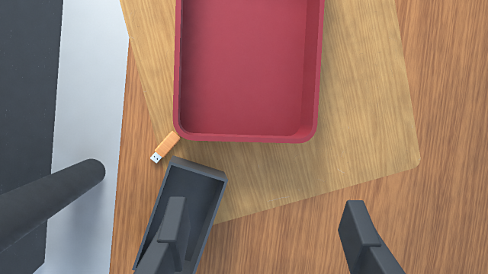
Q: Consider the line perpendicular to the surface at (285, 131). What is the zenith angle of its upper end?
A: Approx. 0°
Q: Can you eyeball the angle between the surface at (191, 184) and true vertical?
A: Approx. 90°
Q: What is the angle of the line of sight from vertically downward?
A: Approx. 10°
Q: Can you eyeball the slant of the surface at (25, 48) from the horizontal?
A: Approx. 90°
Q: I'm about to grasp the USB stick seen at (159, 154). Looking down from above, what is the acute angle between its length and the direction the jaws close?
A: Approx. 49°
